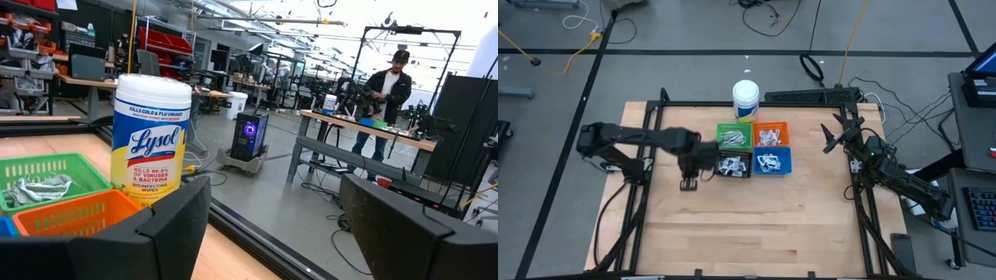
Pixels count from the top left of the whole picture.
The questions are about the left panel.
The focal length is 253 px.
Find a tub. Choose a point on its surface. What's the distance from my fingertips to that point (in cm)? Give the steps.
Where the fingertips would meet: at (274, 184), depth ≈ 10.9 cm
Tub: at (151, 136), depth ≈ 33.9 cm
Ahead = object depth − fingertip depth = 33.9 − 10.9 = 23.0 cm
Right of the fingertips ≈ -14.3 cm
Down from the fingertips ≈ -2.5 cm
Total distance = √(ahead² + right² + down²) = √(23.0² + (-14.3)² + (-2.5)²) = 27.2 cm
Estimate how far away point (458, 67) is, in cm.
369.8
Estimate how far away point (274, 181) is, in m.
2.724
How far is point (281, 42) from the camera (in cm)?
504.1
